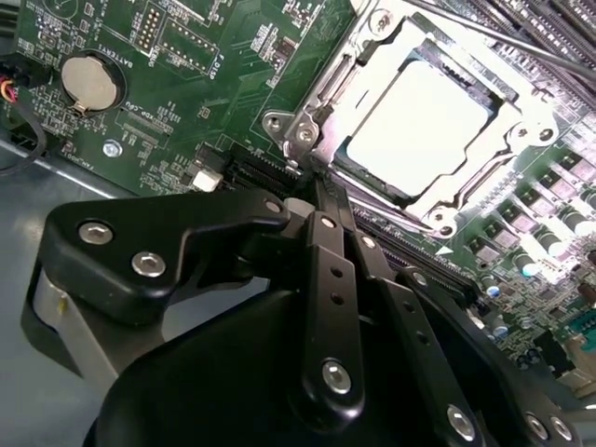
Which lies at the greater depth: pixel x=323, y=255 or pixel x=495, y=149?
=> pixel x=495, y=149
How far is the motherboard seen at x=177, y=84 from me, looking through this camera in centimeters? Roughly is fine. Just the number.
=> 14
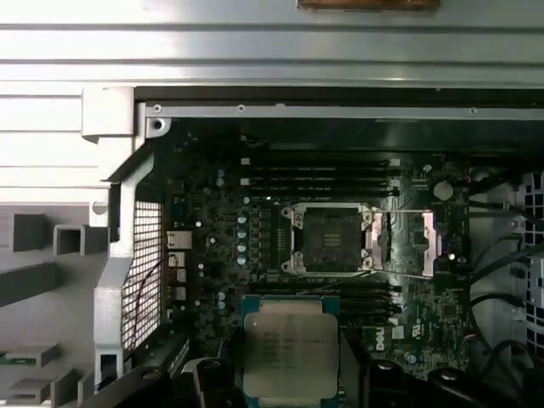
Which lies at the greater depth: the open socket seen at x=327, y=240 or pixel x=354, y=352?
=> open socket seen at x=327, y=240
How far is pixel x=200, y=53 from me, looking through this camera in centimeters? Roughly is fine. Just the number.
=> 37
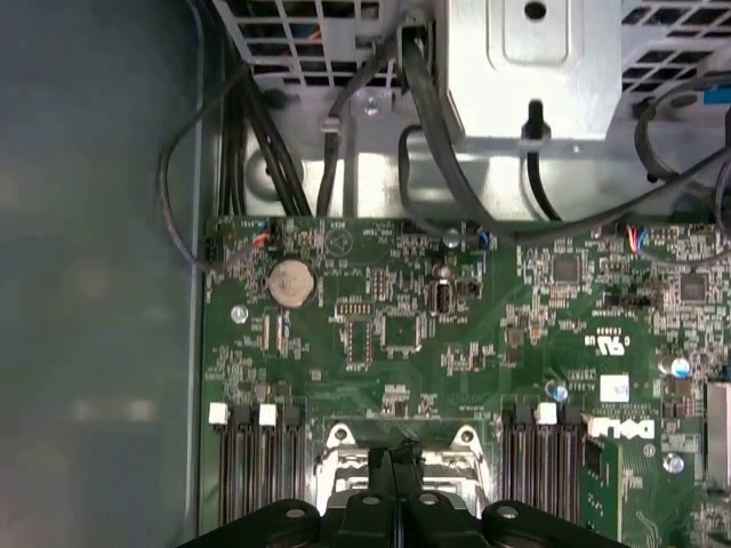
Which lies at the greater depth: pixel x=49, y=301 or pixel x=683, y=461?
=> pixel x=683, y=461
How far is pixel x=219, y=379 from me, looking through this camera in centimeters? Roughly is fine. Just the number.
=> 20
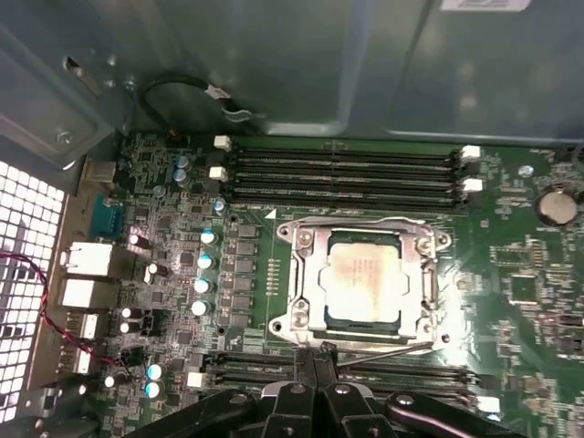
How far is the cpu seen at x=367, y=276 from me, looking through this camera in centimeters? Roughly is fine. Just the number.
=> 21
